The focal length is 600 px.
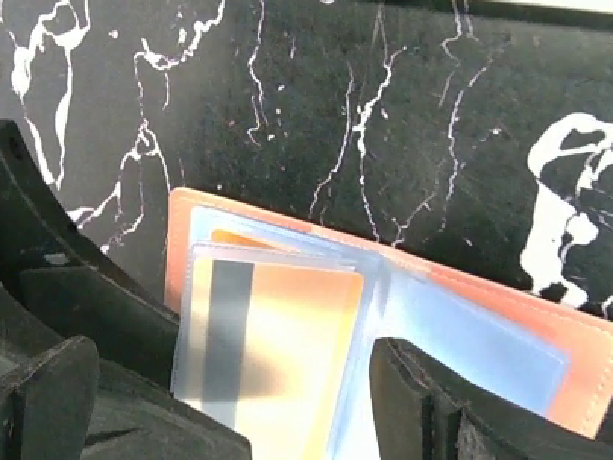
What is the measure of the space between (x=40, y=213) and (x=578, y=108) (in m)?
0.155

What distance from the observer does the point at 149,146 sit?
0.761 feet

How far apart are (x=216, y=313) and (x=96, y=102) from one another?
0.107 m

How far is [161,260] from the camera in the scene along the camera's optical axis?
0.802 feet

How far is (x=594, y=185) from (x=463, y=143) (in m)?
0.037

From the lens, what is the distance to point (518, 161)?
17.3 centimetres

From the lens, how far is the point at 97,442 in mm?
159

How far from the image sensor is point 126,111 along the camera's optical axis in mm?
233

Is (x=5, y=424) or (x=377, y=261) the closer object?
(x=5, y=424)

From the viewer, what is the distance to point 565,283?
0.575 ft

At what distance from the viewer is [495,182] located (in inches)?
6.99

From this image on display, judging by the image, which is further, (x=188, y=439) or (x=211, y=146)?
(x=211, y=146)

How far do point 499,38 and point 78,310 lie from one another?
0.149m

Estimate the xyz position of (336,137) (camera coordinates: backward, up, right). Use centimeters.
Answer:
(-19.6, 2.9, 0.9)

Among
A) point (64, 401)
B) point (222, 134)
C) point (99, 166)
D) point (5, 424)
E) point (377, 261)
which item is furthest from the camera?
point (99, 166)

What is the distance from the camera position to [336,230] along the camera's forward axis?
0.670ft

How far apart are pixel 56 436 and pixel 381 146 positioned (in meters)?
0.126

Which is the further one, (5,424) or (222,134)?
(222,134)

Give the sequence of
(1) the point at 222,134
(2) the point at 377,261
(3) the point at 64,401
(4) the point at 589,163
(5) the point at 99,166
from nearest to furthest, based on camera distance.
1. (3) the point at 64,401
2. (4) the point at 589,163
3. (2) the point at 377,261
4. (1) the point at 222,134
5. (5) the point at 99,166

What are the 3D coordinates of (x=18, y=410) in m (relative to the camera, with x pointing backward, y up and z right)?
(-0.094, -0.030, -0.048)

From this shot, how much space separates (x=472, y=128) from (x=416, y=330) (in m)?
0.063

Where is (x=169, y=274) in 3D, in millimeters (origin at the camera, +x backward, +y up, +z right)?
(-238, -18, -56)

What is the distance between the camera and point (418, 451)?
0.106m
